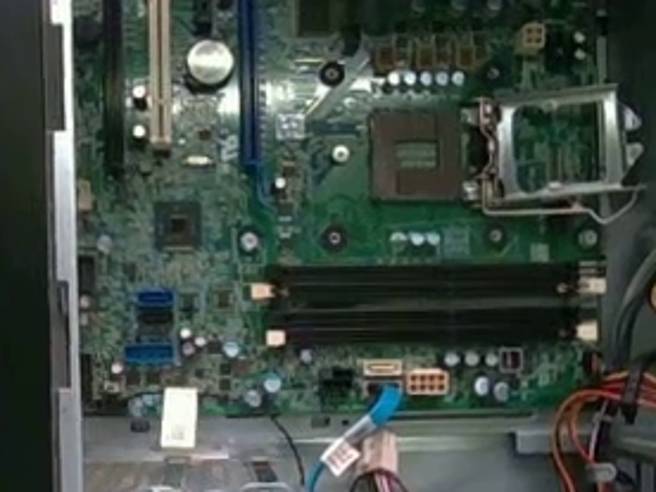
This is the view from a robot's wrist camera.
1. Between the point at (445, 181) and the point at (15, 96), which is at greater depth? Answer in a sentence.
The point at (445, 181) is the farther one.
2. please estimate depth for the point at (607, 469)
I need it in mm. Tell me briefly.
Around 411 millimetres.
3. The point at (15, 96) to the point at (607, 469), how far? I need it in mm. Tell me briefly.
About 290 millimetres.
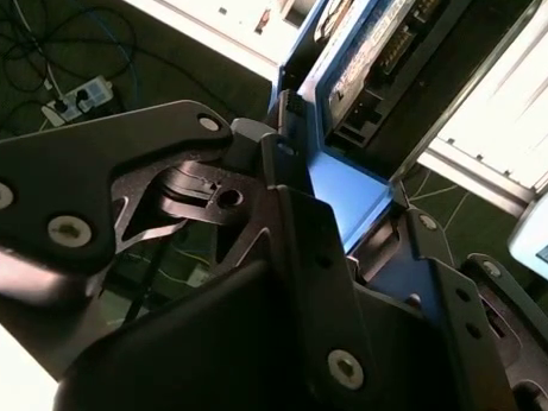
4. Between the point at (51, 75) and the point at (518, 371), which is at greater depth? Answer in a sentence.
The point at (51, 75) is the farther one.
5. please estimate depth for the point at (540, 130)
I need it in mm. Tell me briefly.
Around 488 millimetres.
6. The point at (361, 381) to the point at (168, 76), how far? I need it in mm. Tell me briefly.
About 1381 millimetres.
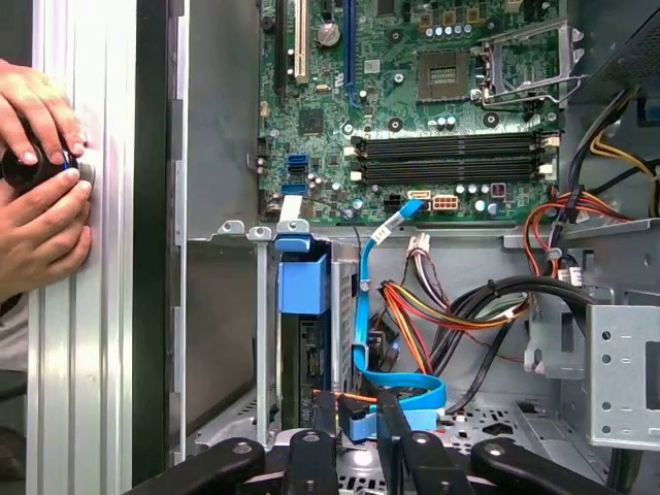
7. Between the point at (582, 466) and the point at (276, 75), which is at greater depth? Answer in a sentence.
The point at (276, 75) is the farther one.
8. please estimate depth for the point at (89, 326)
I need it in mm. Tell me briefly.
Around 421 millimetres.
9. The point at (484, 233) to the point at (179, 257), how far? I need it in mm. Tell me briefly.
About 238 millimetres.
